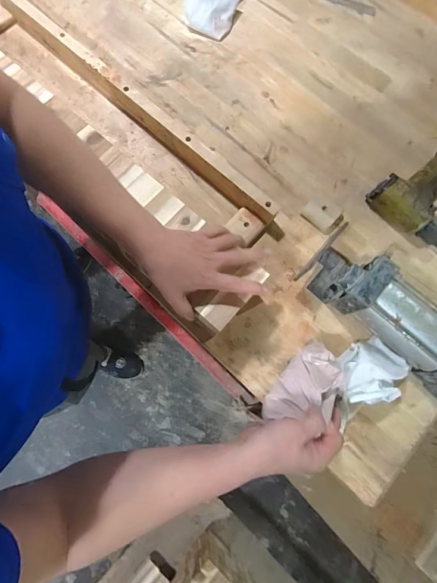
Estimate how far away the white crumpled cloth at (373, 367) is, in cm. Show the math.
Edges: (339, 369), (410, 369)
Real span: about 9.8 cm
Span in the image = 410 - 339 = 71 px
Focal length: about 340 px
Distance from the camera = focal length * real span / span in the image = 340 * 9.8 / 71 = 46.9 cm
